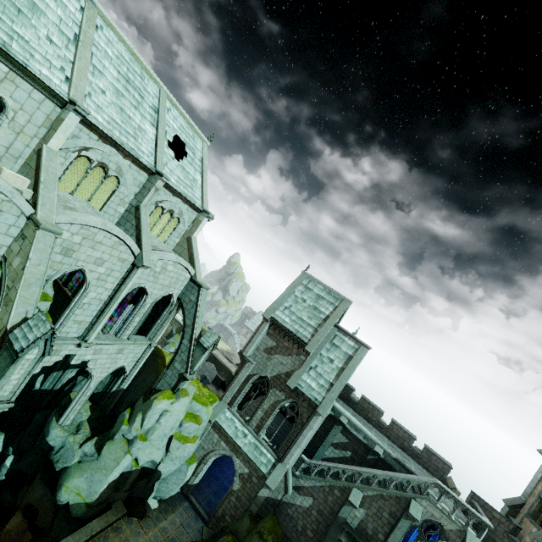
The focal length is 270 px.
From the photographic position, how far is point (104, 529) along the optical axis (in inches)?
676

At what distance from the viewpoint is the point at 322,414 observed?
20938 millimetres

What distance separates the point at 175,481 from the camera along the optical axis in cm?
2047

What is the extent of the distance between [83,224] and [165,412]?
45.1ft

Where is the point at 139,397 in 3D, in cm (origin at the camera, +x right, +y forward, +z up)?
(-1061, 2184, -1021)

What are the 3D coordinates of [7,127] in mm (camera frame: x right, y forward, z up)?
(-11780, 12102, 6410)

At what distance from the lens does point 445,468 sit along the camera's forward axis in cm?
2341

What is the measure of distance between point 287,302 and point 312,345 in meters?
4.67

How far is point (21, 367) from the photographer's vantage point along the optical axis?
32.6 ft

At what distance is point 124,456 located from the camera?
18047mm

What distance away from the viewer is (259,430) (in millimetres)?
22781

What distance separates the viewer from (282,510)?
21.3 m

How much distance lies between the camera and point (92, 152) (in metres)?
15.3

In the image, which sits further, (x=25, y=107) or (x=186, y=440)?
(x=186, y=440)

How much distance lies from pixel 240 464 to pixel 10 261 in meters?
21.0

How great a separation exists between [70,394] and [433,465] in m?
31.2

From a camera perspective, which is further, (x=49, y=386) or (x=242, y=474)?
(x=49, y=386)

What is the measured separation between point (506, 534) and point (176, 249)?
106 feet

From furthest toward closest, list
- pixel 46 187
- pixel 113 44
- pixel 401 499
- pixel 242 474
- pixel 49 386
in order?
pixel 49 386, pixel 242 474, pixel 401 499, pixel 113 44, pixel 46 187

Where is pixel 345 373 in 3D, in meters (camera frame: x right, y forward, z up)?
(6.15, 22.50, -8.54)

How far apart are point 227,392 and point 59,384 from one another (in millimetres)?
15045

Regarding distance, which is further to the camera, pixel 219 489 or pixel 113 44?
pixel 219 489

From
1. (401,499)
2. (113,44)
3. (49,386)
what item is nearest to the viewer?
(113,44)
